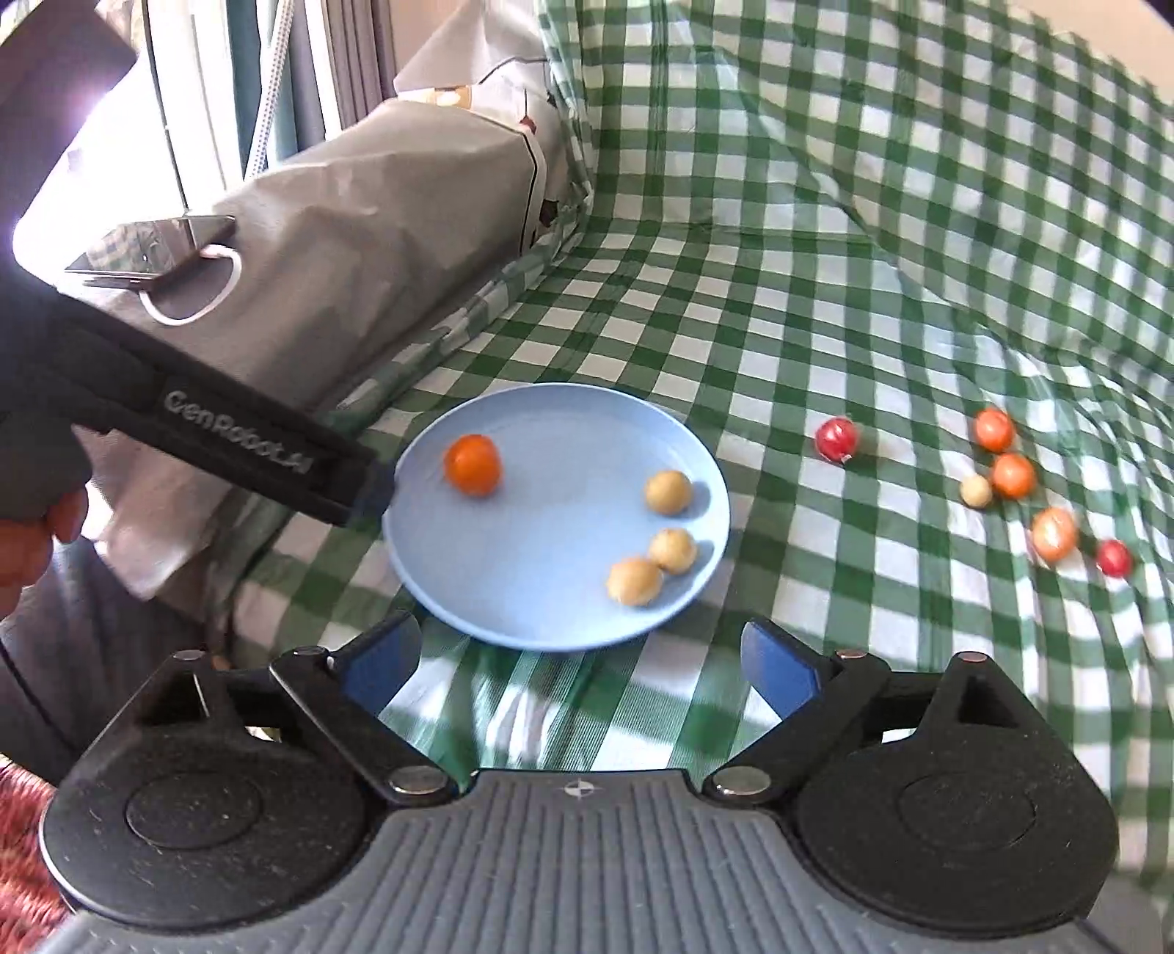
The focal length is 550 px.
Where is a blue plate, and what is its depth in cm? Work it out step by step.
Position in the image: (511, 568)
Endpoints: (384, 517), (729, 517)
Span in pixels = 729 - 384 = 345 px
Physical span ≈ 19.3 cm
Depth = focal length * physical span / span in pixels = 550 * 19.3 / 345 = 30.8 cm
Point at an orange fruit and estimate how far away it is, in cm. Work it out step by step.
Position in the image: (470, 461)
Endpoints: (472, 434), (472, 495)
Span in pixels = 495 - 434 = 61 px
Physical span ≈ 3.6 cm
Depth = focal length * physical span / span in pixels = 550 * 3.6 / 61 = 32.5 cm
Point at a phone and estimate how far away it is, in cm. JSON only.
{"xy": [148, 253], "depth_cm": 24.8}
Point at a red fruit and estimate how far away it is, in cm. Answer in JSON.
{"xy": [837, 439], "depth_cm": 35.8}
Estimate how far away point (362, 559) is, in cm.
30.3
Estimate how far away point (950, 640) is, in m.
0.265
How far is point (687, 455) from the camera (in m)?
0.339
